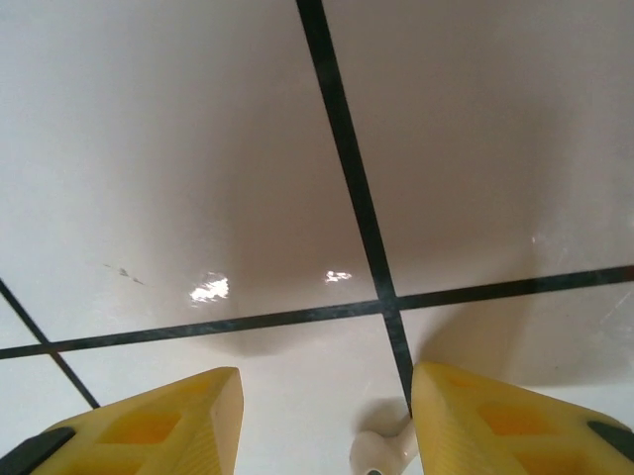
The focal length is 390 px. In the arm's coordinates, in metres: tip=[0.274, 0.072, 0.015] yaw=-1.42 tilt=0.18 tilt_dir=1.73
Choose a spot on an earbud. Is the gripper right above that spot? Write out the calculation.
Earbud: at (381, 455)
Spot straight below the gripper: (329, 367)
Error right in the picture: about 0.015 m
Error up in the picture: about -0.022 m
Picture right, in the arm's axes = (cos(yaw), sin(yaw)) = (cos(-1.42), sin(-1.42)) = (0.150, -0.989)
Picture up, in the arm's axes = (-sin(yaw), cos(yaw)) = (0.989, 0.150)
Move = error right * picture right + error up * picture up = 0.015 * (0.150, -0.989) + (-0.022) * (0.989, 0.150) = (-0.020, -0.018) m
Goal = tip + move = (0.274, 0.072) + (-0.020, -0.018) = (0.254, 0.054) m
Distance to move = sqrt((-0.020)^2 + (-0.018)^2) = 0.027 m
Lined up (within 0.02 m)? 0.027 >= 0.02, so no
